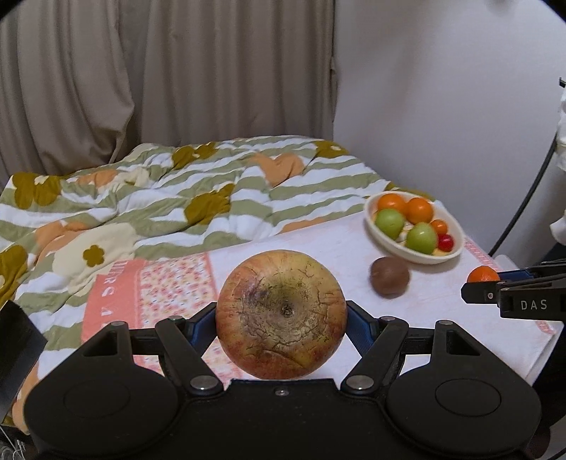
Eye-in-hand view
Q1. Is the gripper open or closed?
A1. Closed around a round object

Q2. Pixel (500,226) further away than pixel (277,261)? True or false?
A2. true

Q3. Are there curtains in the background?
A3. Yes, there are.

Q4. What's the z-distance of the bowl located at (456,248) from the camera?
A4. 39cm

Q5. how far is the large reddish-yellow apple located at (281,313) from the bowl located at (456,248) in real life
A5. 41cm

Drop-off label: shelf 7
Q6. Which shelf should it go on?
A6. It should go on shelf 7.

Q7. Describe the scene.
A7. A black gripper is in the foreground with a large, round, reddish-yellow object between its fingers. Behind it is a pale surface with a bowl of colourful round fruit and a dark round fruit beside it. A patterned quilt in green, white and orange lies further back, in front of grey curtains.

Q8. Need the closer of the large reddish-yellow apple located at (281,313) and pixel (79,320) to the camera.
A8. the large reddish-yellow apple located at (281,313)

